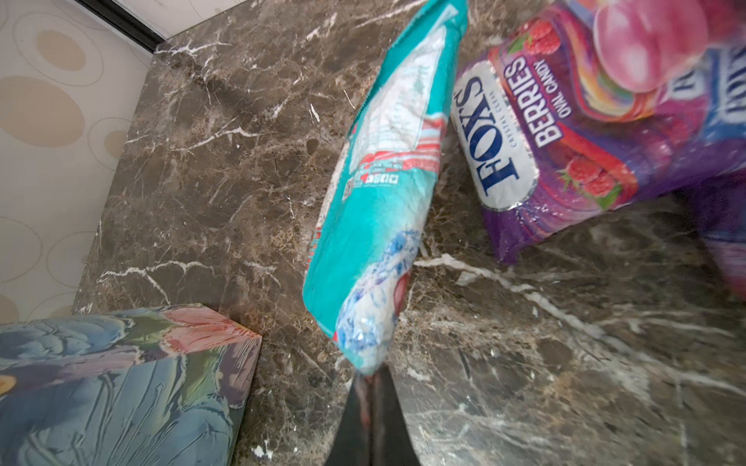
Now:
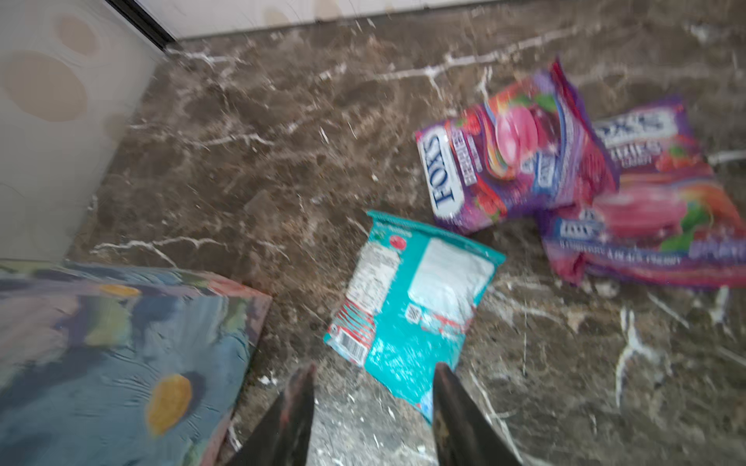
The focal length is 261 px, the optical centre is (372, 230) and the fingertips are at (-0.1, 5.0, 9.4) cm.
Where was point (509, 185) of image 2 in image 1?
[639, 130]
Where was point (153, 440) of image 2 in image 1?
out of view
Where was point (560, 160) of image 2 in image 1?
out of view
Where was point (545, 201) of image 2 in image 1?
[736, 154]
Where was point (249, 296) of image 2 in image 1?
[225, 344]
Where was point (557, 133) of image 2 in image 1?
out of view
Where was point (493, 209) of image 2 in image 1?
[605, 183]
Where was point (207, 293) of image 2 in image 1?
[151, 356]
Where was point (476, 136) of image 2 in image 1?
[552, 58]
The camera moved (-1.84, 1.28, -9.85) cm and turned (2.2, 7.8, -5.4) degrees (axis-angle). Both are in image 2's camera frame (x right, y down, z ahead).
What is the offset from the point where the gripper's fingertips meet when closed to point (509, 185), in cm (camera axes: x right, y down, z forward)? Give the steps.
Match in image 1: (639, 130)
Lens distortion: small
Without the rotation = (639, 130) rotated by (-2.2, -7.8, 5.4) degrees = (579, 173)
Disparity in x = 579 - 509 = 70 px
Pixels from centre = 579 - 372 = 207 px
Depth = (focal length * move right - pixels from centre * move ahead) / disparity = (261 * (-1.84) - 207 * (-9.85)) / 70 = (-480.24 - (-2038.95)) / 70 = 1558.71 / 70 = 22.3 cm
Right of the camera = (x - centre x) * depth / focal length = (509 - 372) * 22.3 / 261 = 11.7 cm
Down from the camera = (y - centre y) * depth / focal length = (185 - 230) * 22.3 / 261 = -3.8 cm
Offset = (right, down, depth) - fingertips = (11.7, -3.8, 22.3) - (-0.1, 5.0, 9.4) = (11.8, -8.8, 12.9) cm
Is that point where the fingertips would close? no
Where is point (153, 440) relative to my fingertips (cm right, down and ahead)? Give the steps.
Match in image 1: out of view, so can't triangulate
Depth ~ 18.8 cm
Right of the camera ~ -15.9 cm
Down from the camera ~ 14.2 cm
Offset = (right, down, depth) - fingertips = (-15.9, 14.2, 18.8) - (-0.1, 5.0, 9.4) = (-15.8, 9.2, 9.4) cm
Is that point where the fingertips would close? no
